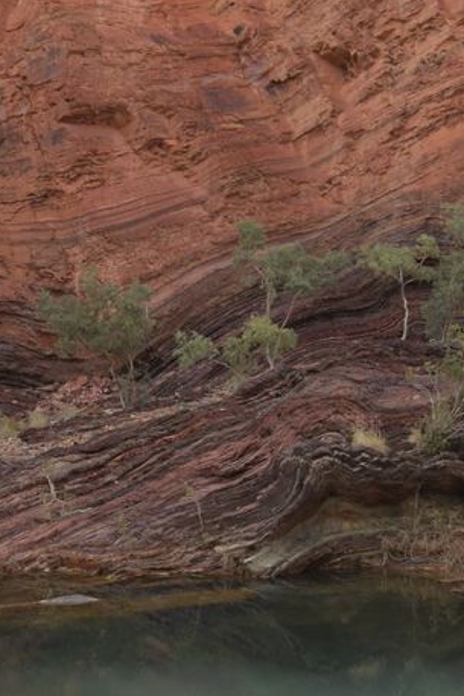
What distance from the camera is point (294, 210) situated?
28180 millimetres

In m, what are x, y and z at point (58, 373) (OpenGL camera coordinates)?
(-4.18, -0.61, -25.41)

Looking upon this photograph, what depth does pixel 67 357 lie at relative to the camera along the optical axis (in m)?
25.3

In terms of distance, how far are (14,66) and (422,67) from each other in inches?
420

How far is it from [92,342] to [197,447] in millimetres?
5596

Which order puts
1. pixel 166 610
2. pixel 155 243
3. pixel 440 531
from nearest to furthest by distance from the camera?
1. pixel 166 610
2. pixel 440 531
3. pixel 155 243

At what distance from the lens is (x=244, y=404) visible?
20351mm

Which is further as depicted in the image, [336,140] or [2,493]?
[336,140]

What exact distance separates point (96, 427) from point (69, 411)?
2.52 metres

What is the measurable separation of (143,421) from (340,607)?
6348 millimetres

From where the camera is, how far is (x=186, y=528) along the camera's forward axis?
711 inches

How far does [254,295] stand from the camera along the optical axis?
84.9 feet

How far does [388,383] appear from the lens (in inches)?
829

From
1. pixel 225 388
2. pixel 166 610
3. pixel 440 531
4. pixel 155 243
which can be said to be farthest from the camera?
pixel 155 243

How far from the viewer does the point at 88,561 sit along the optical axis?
1730cm

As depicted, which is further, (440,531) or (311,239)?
(311,239)

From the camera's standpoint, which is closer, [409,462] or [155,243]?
[409,462]

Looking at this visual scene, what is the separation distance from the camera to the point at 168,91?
2830cm

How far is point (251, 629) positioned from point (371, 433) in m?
5.46

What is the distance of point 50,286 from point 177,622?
530 inches

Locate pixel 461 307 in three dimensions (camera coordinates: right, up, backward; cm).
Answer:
(487, 86, -2290)

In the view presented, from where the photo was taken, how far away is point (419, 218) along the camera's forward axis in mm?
26051

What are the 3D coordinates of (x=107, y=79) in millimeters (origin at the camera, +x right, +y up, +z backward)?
(-3304, 7114, -27805)
